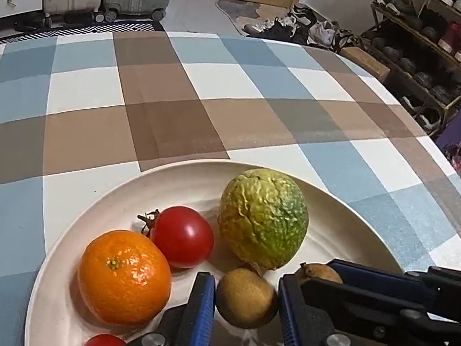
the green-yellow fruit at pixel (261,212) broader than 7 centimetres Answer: No.
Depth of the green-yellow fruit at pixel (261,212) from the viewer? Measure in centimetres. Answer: 14.1 centimetres from the camera.
